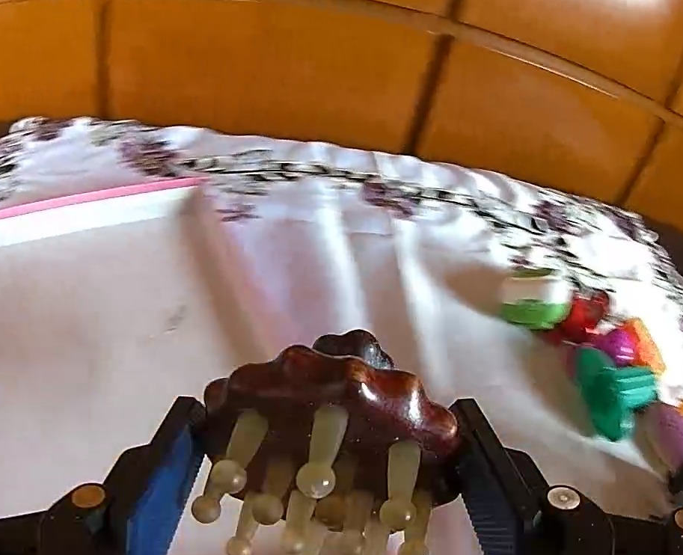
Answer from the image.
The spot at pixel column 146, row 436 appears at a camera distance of 208mm.
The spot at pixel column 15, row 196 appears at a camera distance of 319mm.
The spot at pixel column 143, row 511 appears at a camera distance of 67mm.
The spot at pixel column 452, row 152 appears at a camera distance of 572mm.
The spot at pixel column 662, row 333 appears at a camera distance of 393mm.
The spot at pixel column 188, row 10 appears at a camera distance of 411mm.
